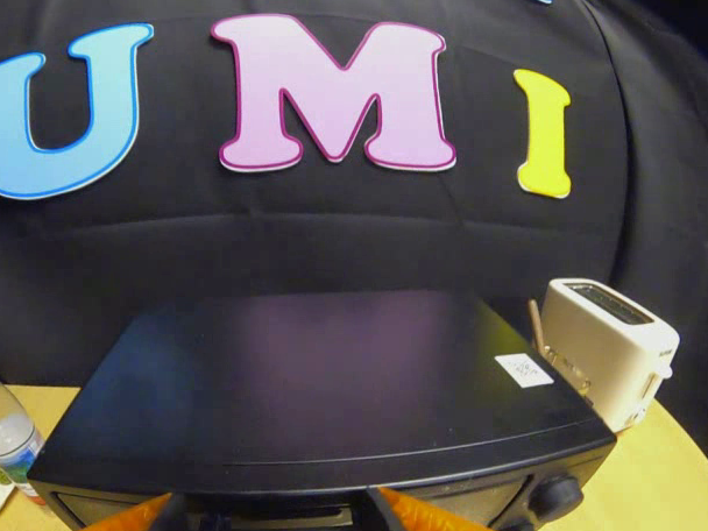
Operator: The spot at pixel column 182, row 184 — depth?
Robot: The camera is 501 mm from the spot at pixel column 182, row 184.
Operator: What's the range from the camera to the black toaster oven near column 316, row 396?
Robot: The camera is 179 mm from the black toaster oven near column 316, row 396.
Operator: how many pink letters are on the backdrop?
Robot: just one
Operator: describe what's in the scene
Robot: A black boxy appliance with a knob on its front sits on a light wood-look table, with a cream toaster to its right. Behind them hangs a black cloth with big colorful letters on it. Orange gripper tips show at the bottom edge, and part of a bottle or can is visible at the far left.
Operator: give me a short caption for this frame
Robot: Countertop appliances against a black curtain
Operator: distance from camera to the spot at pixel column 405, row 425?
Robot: I'd say 161 mm.
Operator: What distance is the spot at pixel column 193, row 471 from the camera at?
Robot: Its depth is about 121 mm.
